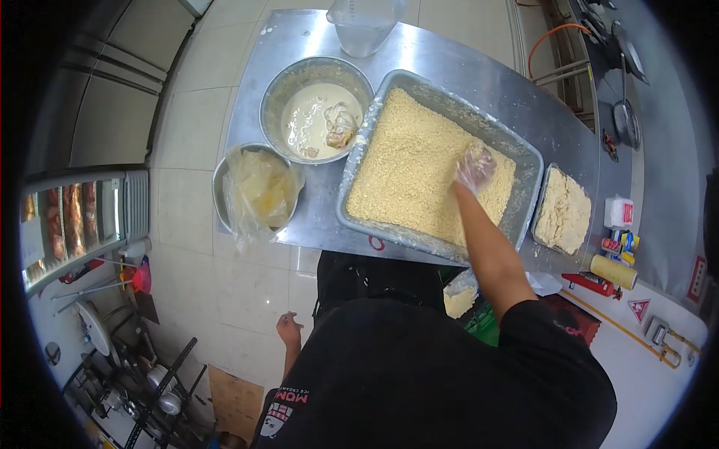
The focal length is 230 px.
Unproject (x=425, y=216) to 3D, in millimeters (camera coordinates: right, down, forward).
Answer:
(129, -22, 567)

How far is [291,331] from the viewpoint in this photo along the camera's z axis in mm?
600

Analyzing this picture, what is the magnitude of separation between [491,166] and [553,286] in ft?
3.614

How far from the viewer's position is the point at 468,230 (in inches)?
17.19

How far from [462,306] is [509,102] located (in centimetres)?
104.6

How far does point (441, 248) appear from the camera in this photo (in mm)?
482

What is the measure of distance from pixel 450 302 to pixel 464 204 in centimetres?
84.9

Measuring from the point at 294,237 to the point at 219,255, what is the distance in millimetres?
1267

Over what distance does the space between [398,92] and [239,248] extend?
48.3cm

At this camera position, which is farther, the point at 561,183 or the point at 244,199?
the point at 561,183

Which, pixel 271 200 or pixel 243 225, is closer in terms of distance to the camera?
pixel 243 225

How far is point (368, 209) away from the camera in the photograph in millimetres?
477

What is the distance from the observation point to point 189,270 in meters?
1.398

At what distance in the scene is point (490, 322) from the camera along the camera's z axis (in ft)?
0.950

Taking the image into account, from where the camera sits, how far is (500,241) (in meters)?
0.373

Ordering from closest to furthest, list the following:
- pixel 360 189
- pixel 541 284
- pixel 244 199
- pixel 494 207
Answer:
pixel 244 199 < pixel 360 189 < pixel 494 207 < pixel 541 284

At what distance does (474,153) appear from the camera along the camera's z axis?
509 millimetres

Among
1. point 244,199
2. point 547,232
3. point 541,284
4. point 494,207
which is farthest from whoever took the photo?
point 541,284

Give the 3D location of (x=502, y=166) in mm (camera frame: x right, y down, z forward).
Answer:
(360, -167, 556)

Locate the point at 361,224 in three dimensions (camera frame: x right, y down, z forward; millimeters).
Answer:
(-23, -3, 438)

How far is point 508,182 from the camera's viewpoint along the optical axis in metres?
0.558

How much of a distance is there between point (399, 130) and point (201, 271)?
1.779m
